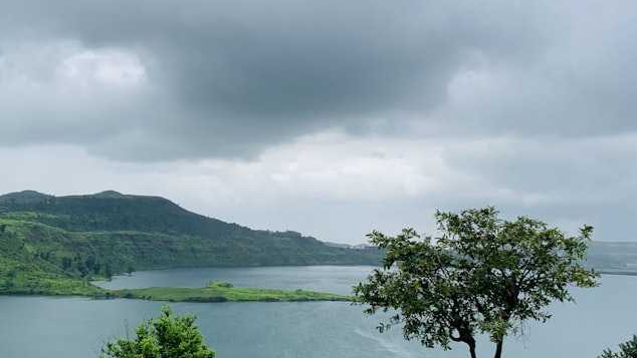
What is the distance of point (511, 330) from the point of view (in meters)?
20.3

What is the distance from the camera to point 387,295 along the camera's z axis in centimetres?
2081

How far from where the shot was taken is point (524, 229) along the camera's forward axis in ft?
70.7

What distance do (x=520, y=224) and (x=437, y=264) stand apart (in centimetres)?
369

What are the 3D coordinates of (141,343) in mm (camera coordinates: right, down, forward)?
(-10967, 10189, 30143)

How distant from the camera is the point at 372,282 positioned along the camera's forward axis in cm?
2179

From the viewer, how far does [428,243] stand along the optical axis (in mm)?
21919

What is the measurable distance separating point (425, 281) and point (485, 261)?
2.48m

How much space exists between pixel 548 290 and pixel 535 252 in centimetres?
160

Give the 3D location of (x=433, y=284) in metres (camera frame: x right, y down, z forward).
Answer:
(4.55, 4.28, 21.38)

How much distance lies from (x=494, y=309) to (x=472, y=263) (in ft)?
6.33

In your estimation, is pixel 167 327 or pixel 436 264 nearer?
pixel 436 264

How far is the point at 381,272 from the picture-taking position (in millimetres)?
22060

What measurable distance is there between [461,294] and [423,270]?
1.66m

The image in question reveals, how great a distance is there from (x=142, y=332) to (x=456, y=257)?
20061mm

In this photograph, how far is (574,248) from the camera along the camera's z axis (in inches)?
841

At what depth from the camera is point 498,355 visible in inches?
898

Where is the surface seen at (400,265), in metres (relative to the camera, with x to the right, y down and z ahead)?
(3.33, 3.63, 21.89)

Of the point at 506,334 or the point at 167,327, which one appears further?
the point at 167,327

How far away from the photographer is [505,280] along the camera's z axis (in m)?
21.4

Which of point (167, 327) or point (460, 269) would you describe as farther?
point (167, 327)
